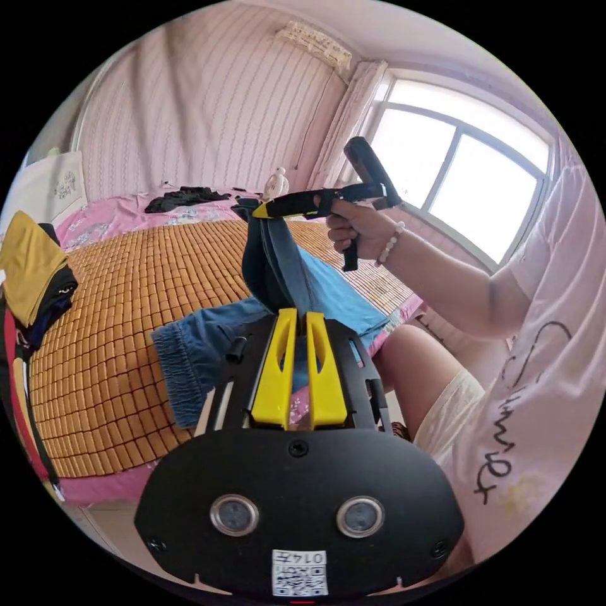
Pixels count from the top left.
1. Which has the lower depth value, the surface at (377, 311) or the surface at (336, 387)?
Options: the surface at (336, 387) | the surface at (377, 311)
the surface at (336, 387)
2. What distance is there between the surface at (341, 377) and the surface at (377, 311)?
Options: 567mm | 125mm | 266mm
567mm
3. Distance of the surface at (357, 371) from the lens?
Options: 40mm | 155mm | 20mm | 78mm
78mm
